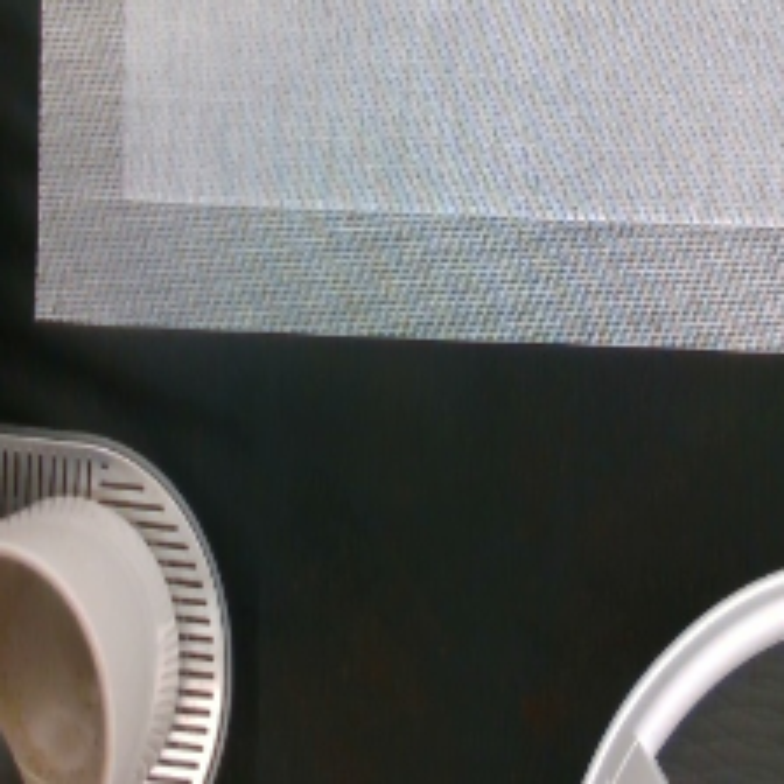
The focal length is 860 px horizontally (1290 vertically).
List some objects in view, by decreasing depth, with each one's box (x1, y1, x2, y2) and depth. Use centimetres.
gray woven placemat: [38, 0, 784, 350]; 43.2 cm
white round rim object: [584, 574, 784, 784]; 41.5 cm
metal slotted drip tray: [0, 427, 231, 784]; 40.8 cm
white round rim object: [0, 497, 178, 784]; 35.5 cm
white cup: [0, 500, 178, 784]; 31.9 cm

